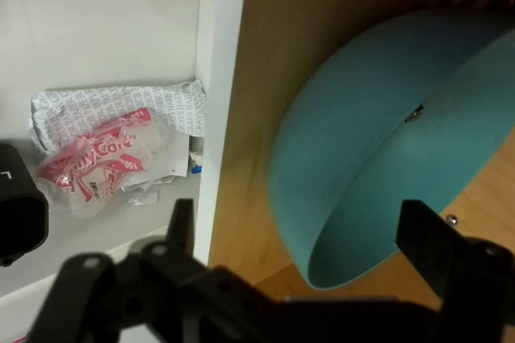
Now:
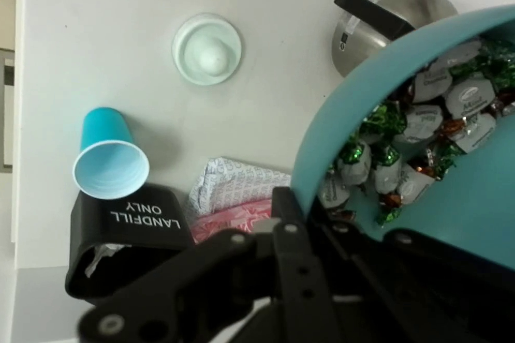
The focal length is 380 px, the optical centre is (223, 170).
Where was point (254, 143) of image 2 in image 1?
[76, 65]
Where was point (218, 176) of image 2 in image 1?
[43, 111]
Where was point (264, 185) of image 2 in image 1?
[107, 106]
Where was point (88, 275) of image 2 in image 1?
out of view
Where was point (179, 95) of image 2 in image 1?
out of view
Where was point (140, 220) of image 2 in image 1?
out of view
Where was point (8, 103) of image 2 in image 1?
out of view
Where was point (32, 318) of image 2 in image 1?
out of view
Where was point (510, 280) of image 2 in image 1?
on the gripper
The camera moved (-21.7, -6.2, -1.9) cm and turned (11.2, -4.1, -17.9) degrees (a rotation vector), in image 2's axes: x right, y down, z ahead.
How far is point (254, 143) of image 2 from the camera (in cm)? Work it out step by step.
Same point in image 1: (76, 65)
Lens distortion: small
Without the rotation = (76, 65) rotated by (-11.2, 4.1, 17.9) degrees = (137, 109)
Shift in x = 137 - 254 = -117 px
Pixels from centre = 137 - 223 = -86 px
Depth = (focal length * move right - pixels from centre * move ahead) / shift = (380 * (-21.7) - (-86) * (-1.9)) / (-117) = (-8246 - 163.4) / (-117) = -8409.4 / (-117) = 71.9 cm
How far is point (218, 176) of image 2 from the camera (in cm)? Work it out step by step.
Same point in image 1: (43, 111)
Lens distortion: small
Without the rotation = (43, 111) rotated by (-11.2, 4.1, 17.9) degrees = (93, 140)
Shift in x = 93 - 218 = -125 px
Pixels from centre = 93 - 223 = -130 px
Depth = (focal length * move right - pixels from centre * move ahead) / shift = (380 * (-21.7) - (-130) * (-1.9)) / (-125) = (-8246 - 247) / (-125) = -8493 / (-125) = 67.9 cm
